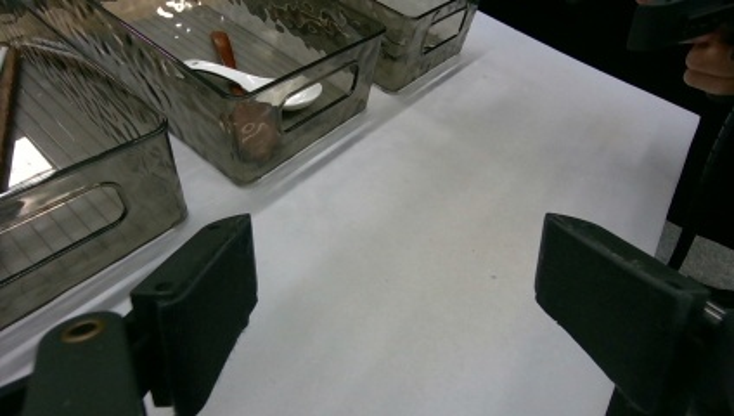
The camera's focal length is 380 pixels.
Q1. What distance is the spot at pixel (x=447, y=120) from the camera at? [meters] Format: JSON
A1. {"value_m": 0.362}

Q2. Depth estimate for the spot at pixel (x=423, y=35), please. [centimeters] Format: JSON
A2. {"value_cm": 34.8}

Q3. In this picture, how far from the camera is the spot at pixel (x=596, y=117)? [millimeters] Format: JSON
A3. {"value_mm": 418}

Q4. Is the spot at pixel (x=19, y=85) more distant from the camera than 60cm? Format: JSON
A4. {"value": false}

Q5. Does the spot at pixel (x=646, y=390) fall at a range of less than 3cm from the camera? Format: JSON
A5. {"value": false}

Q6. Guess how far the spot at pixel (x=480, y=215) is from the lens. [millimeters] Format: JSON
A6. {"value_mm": 292}

